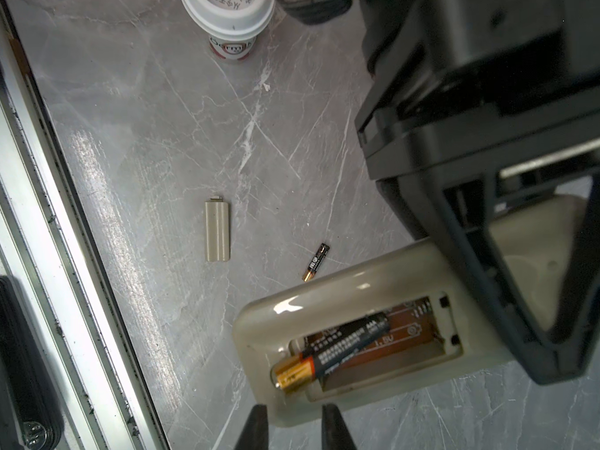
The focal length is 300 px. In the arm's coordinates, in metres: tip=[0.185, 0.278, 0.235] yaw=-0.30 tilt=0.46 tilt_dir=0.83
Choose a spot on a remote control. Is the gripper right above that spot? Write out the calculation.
Remote control: pixel (349, 288)
Going straight down, the gripper lands at: (288, 396)
Error right in the image ≈ 0.020 m
Error up in the image ≈ 0.038 m
Image right, in the arm's axes = (cos(yaw), sin(yaw)) = (cos(-0.30), sin(-0.30)) = (0.955, -0.296)
Image up, in the arm's axes = (-sin(yaw), cos(yaw)) = (0.296, 0.955)
Move = error right · image right + error up · image up = 0.020 · (0.955, -0.296) + 0.038 · (0.296, 0.955) = (0.030, 0.030) m
New position = tip + move = (0.185, 0.278) + (0.030, 0.030) = (0.215, 0.308) m
Length of the move = √(0.030² + 0.030²) = 0.042 m
Lined up (within 0.02 m)? 0.042 ≥ 0.02, so no
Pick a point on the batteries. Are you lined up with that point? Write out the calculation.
Batteries: pixel (329, 354)
Going straight down, the gripper lands at: (288, 396)
Error right in the image ≈ 0.011 m
Error up in the image ≈ 0.017 m
Image right, in the arm's axes = (cos(yaw), sin(yaw)) = (cos(-0.30), sin(-0.30)) = (0.955, -0.296)
Image up, in the arm's axes = (-sin(yaw), cos(yaw)) = (0.296, 0.955)
Move = error right · image right + error up · image up = 0.011 · (0.955, -0.296) + 0.017 · (0.296, 0.955) = (0.016, 0.013) m
New position = tip + move = (0.185, 0.278) + (0.016, 0.013) = (0.201, 0.291) m
Length of the move = √(0.016² + 0.013²) = 0.021 m
Lined up (within 0.02 m)? 0.021 ≥ 0.02, so no
